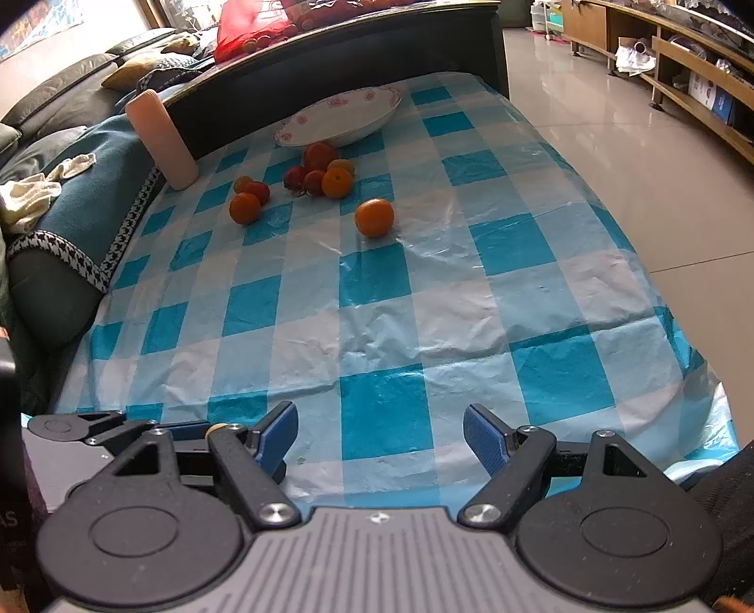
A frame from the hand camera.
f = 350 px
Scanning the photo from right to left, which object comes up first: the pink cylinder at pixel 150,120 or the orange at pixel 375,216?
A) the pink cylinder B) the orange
B)
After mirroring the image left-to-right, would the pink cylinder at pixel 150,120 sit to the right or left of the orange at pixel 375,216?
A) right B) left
A)
